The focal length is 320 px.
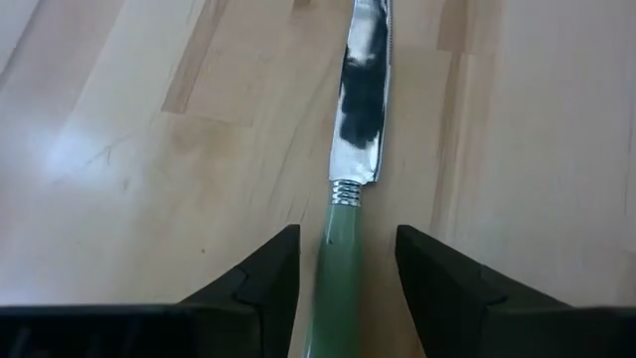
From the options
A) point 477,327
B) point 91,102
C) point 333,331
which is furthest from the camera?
point 91,102

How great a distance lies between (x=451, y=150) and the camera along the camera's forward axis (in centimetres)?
11.7

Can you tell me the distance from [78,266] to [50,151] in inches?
2.18

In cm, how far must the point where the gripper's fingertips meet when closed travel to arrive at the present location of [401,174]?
3.0

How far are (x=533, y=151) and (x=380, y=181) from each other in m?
0.055

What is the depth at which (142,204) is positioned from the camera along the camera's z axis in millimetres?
129

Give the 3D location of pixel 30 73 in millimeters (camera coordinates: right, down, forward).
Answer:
(-142, -53, 156)

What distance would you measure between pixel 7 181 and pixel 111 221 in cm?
5.8

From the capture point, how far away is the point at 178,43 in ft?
0.484

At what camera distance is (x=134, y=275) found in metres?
0.122

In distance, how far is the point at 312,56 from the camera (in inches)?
5.33

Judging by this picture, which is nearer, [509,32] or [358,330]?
[358,330]

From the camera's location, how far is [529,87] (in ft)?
0.390

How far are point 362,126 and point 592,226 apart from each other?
0.271 feet

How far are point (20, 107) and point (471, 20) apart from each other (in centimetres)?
20.7

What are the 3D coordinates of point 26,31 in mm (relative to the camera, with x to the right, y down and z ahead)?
(-150, -77, 163)

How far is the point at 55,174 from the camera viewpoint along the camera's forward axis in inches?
5.47

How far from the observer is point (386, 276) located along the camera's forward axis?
4.31 inches

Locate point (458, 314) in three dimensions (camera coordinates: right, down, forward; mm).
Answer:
(29, 28, 67)

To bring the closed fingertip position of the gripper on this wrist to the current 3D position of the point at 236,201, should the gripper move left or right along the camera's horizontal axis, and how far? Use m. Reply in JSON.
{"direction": "left", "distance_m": 0.043}

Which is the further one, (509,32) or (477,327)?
(509,32)

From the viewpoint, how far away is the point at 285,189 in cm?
12.2

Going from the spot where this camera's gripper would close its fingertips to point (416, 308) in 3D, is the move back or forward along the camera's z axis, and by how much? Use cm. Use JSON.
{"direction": "back", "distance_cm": 2.1}

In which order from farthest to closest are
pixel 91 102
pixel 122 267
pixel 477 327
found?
pixel 91 102
pixel 122 267
pixel 477 327

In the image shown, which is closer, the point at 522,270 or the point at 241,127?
the point at 522,270

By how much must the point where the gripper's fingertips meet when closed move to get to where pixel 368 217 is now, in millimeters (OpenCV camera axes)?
(7, -6, 6)

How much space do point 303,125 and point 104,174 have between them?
87 mm
